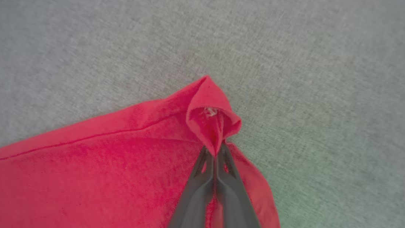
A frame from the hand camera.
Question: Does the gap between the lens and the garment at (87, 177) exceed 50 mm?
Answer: yes

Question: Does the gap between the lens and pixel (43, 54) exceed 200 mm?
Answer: no

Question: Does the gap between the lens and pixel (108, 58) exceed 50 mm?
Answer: yes

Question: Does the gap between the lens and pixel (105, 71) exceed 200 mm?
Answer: no

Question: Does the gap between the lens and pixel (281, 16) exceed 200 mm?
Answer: no

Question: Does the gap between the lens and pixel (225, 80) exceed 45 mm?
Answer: yes

